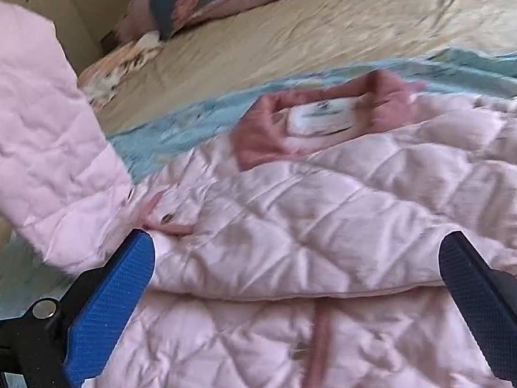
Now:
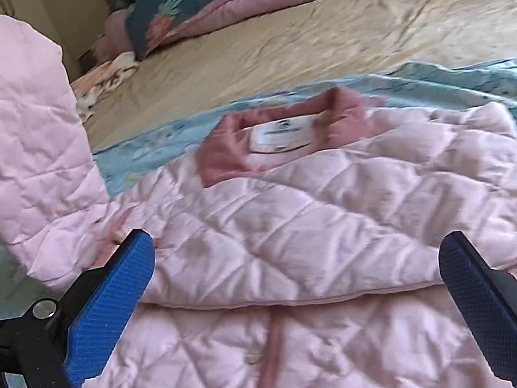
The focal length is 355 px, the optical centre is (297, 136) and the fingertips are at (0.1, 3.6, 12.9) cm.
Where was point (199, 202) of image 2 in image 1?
[237, 186]
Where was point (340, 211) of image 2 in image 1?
[390, 198]
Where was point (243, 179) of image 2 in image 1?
[284, 163]
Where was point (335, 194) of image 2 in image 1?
[384, 181]
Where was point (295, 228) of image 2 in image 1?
[344, 216]
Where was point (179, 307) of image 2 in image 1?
[217, 298]
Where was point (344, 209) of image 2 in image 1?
[395, 196]
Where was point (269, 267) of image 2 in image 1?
[317, 256]
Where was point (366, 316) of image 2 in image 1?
[419, 309]
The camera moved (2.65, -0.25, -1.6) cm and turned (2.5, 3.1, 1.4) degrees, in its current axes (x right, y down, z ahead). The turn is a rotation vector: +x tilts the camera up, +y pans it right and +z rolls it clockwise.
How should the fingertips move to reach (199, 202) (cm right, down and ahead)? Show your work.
Same point in image 1: (237, 186)
Lens distortion: too large to triangulate
Depth ≈ 37.1 cm
Right of the camera ≈ -10.6 cm
Down from the camera ≈ 7.1 cm
Offset = (right, down, depth) − fingertips = (-10.6, 7.1, 37.1) − (0.1, 3.6, 12.9) = (-10.7, 3.5, 24.2) cm
If I closed now, would that point be between the fingertips? no
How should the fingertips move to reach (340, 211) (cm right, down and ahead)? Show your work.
Same point in image 1: (390, 198)
Lens distortion: too large to triangulate
Depth ≈ 29.5 cm
Right of the camera = (x − centre x) × depth ÷ focal length = (340 − 297) × 29.5 ÷ 355 = 3.6 cm
Down from the camera = (y − centre y) × depth ÷ focal length = (211 − 136) × 29.5 ÷ 355 = 6.2 cm
Offset = (right, down, depth) − fingertips = (3.6, 6.2, 29.5) − (0.1, 3.6, 12.9) = (3.5, 2.6, 16.6) cm
If I closed now, would that point be between the fingertips? no
